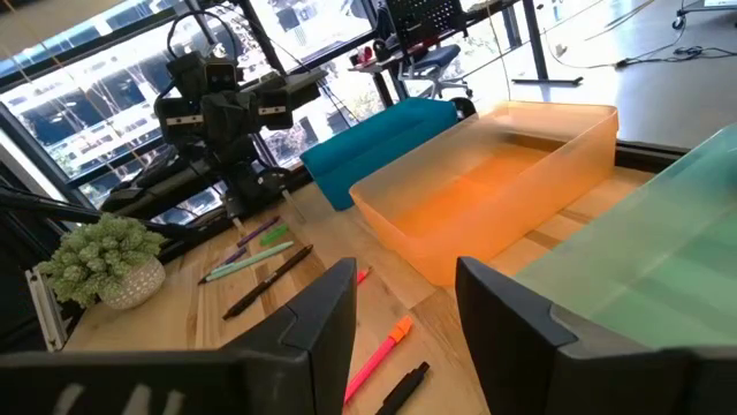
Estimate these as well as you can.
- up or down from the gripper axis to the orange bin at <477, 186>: down
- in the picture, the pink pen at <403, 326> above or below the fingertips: below
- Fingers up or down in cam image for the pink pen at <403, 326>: down
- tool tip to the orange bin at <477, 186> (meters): 0.403
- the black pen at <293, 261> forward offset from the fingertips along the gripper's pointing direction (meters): 0.353
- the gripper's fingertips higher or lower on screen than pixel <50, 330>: higher
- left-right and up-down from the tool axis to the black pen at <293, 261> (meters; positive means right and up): (-0.124, -0.189)
